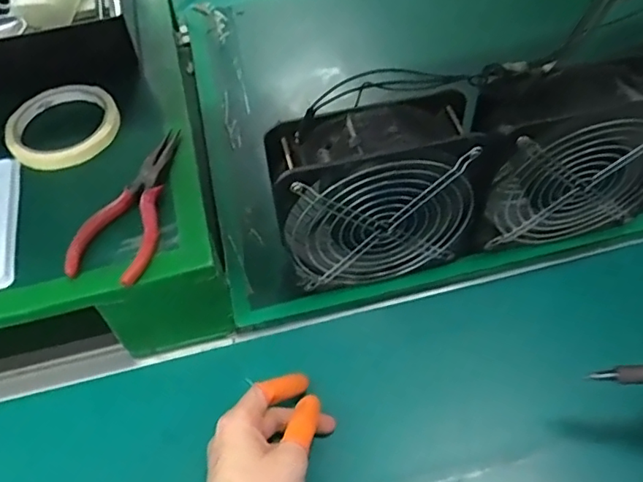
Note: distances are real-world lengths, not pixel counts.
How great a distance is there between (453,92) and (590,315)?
23.3cm

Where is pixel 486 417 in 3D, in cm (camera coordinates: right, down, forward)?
(12.5, 13.4, 43.5)

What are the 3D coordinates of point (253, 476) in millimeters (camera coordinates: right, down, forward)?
(-41, 143, 348)

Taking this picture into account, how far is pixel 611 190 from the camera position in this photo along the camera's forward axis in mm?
441

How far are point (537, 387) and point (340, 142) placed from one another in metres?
0.246

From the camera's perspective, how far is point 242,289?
19.31 inches

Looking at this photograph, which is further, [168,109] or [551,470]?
[168,109]

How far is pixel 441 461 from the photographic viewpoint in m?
0.414

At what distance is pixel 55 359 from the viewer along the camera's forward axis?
0.481 meters

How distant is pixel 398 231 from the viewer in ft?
1.416

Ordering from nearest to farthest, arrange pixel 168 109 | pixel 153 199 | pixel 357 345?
pixel 153 199
pixel 357 345
pixel 168 109

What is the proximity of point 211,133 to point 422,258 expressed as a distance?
0.945ft

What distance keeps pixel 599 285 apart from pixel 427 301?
0.494 feet

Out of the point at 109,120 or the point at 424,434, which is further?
the point at 109,120

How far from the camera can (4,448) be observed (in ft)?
1.420

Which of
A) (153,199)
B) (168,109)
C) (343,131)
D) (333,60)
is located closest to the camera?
(343,131)

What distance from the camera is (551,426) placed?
1.398 feet

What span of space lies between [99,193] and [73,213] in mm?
43

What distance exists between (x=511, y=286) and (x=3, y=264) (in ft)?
1.317

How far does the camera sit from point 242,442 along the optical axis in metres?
0.366

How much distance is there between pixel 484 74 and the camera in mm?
393

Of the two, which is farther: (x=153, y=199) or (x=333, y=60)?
(x=333, y=60)

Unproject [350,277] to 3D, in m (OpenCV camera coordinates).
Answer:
(0.024, 0.030, 0.468)
